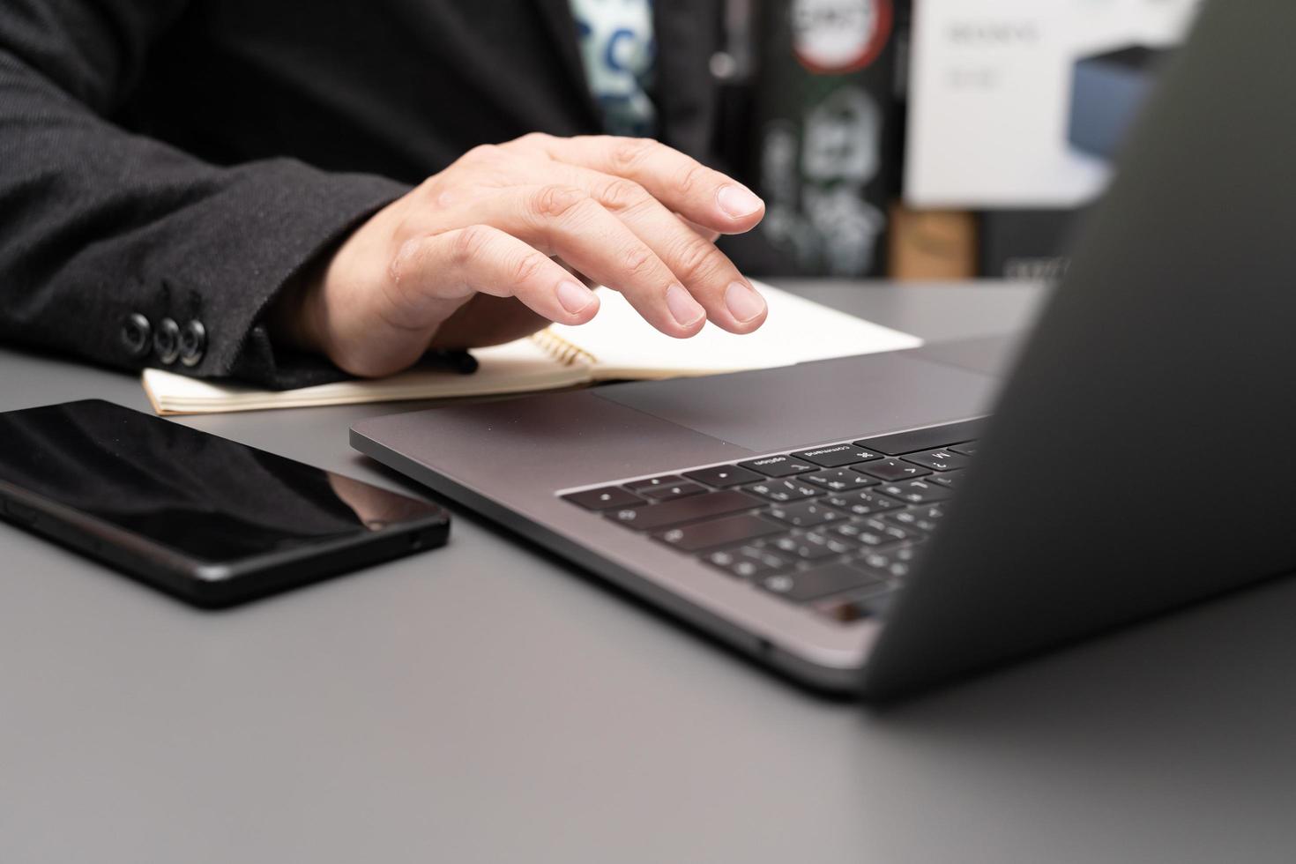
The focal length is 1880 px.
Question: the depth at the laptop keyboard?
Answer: 46.9 centimetres.

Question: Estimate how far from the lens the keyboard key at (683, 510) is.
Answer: 47.4 centimetres.

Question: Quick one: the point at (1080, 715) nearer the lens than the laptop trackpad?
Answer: Yes.

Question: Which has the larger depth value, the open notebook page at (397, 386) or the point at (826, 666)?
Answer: The open notebook page at (397, 386).

